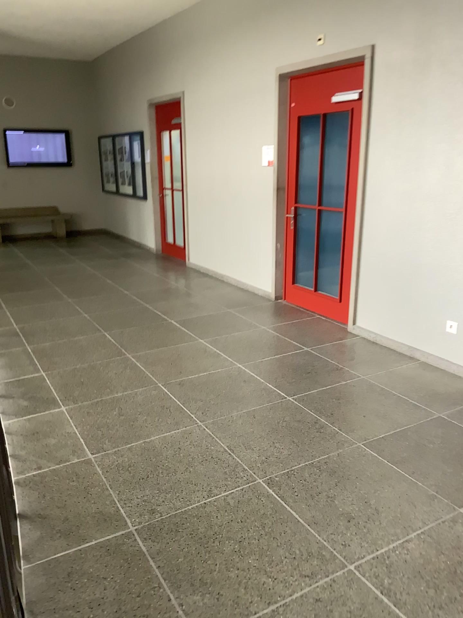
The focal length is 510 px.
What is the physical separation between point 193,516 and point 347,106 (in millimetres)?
3820

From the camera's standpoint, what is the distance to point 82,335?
4.76 m

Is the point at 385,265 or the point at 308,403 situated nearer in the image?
the point at 308,403

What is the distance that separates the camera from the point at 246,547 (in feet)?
7.20

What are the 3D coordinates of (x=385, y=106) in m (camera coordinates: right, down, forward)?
(1.26, -1.58, 4.15)

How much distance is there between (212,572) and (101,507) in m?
0.67

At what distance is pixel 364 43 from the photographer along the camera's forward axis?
4.25 metres

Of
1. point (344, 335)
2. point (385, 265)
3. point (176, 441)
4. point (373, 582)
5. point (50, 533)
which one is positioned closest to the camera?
point (373, 582)

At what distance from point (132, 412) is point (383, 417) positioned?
1615 millimetres

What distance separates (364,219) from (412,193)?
22.5 inches

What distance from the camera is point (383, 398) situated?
3.53 metres

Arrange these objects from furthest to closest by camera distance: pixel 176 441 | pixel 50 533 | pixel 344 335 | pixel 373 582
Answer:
pixel 344 335, pixel 176 441, pixel 50 533, pixel 373 582

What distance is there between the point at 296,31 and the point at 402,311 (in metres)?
2.76

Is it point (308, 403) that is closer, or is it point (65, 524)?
point (65, 524)

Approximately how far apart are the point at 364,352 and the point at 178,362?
61.4 inches

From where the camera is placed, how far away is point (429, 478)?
2643 mm

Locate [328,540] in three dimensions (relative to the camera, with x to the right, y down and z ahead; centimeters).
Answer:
(42, 103, 222)

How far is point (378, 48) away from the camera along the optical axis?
4.14 m

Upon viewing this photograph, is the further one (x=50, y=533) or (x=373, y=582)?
(x=50, y=533)

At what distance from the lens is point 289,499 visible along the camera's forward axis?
8.18ft

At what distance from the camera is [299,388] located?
3691 millimetres

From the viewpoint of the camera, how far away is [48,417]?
331 centimetres

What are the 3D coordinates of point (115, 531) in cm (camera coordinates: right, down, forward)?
(-51, 102, 229)
